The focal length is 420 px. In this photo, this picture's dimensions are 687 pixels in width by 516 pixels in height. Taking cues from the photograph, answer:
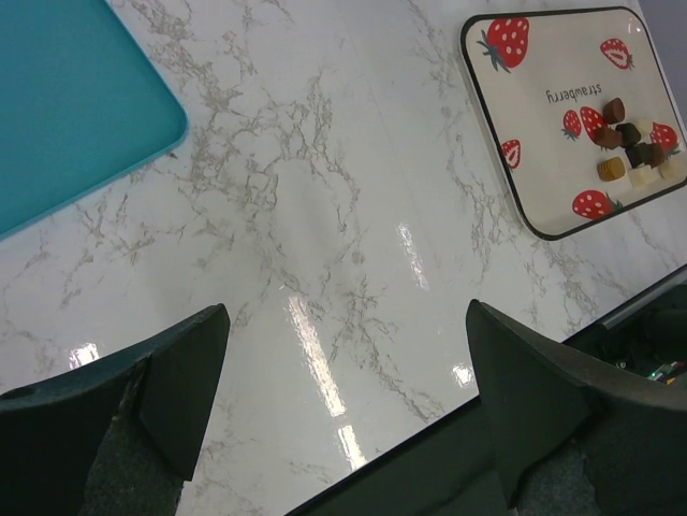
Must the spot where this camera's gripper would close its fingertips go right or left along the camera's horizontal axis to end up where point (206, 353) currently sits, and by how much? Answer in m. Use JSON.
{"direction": "left", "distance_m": 0.041}

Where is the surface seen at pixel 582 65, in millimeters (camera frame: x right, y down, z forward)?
(307, -256, 548)

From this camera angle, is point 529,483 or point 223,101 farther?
point 223,101

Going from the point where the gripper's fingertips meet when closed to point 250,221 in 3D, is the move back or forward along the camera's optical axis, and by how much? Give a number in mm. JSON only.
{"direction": "forward", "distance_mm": 200}

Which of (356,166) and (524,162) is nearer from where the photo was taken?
(356,166)

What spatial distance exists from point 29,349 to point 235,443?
0.511 ft

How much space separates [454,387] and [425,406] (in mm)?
37

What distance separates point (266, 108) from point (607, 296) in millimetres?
448

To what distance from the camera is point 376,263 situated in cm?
38.9

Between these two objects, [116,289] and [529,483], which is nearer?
[529,483]

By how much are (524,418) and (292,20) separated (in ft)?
1.323

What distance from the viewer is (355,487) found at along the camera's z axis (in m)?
0.347

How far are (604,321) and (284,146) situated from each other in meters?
0.423

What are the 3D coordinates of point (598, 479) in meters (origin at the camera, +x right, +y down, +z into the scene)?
(0.042, 0.037, 0.071)

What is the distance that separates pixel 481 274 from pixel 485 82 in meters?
0.220

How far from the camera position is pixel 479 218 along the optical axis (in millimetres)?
445

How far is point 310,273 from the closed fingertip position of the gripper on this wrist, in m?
0.216

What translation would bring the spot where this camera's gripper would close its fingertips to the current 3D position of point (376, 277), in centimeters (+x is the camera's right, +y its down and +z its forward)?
(2.6, -0.2, 23.8)

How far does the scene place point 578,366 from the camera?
0.285 ft

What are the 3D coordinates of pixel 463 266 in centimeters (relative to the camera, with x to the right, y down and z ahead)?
(11.6, 0.7, 42.8)

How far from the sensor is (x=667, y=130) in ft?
1.953

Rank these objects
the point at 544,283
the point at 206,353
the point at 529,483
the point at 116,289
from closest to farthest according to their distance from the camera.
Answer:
1. the point at 529,483
2. the point at 206,353
3. the point at 116,289
4. the point at 544,283

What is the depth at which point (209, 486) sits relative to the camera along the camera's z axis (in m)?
0.309

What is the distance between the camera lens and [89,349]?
0.291 meters

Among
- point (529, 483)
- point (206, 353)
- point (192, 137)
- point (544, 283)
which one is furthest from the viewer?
point (544, 283)

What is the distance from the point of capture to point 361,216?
0.390 m

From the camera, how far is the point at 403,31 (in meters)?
0.441
